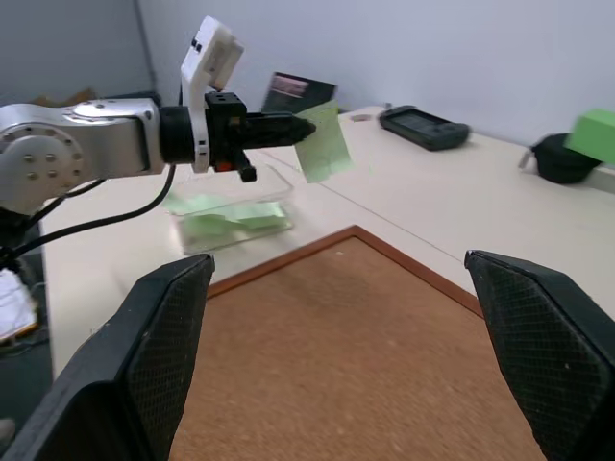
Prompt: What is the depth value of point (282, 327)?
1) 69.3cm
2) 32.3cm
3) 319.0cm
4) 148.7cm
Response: 2)

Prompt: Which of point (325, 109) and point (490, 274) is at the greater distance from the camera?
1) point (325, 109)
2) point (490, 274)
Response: 1)

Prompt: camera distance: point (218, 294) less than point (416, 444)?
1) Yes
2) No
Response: 2)

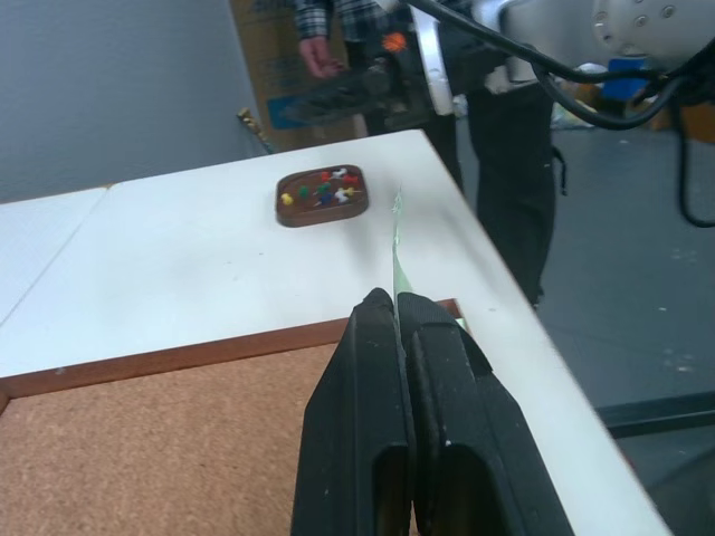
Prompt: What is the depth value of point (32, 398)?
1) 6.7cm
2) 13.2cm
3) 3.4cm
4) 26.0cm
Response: 4)

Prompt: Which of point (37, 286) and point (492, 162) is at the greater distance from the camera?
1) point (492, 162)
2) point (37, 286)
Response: 1)

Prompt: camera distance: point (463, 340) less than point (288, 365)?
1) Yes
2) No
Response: 1)

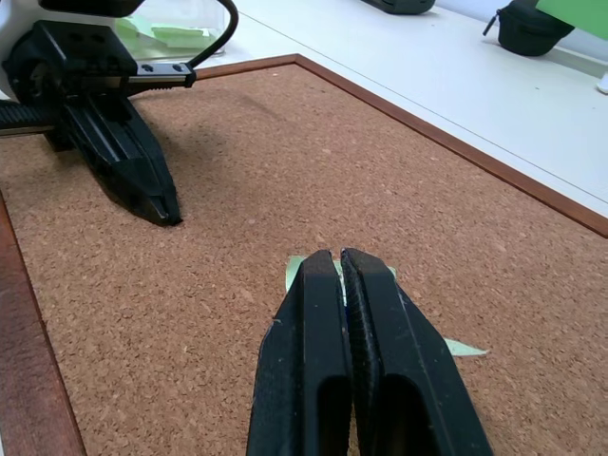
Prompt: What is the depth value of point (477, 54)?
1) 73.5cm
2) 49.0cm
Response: 2)

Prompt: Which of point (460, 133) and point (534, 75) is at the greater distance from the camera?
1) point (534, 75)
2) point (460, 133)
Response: 1)

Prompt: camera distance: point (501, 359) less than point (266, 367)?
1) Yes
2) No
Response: 2)

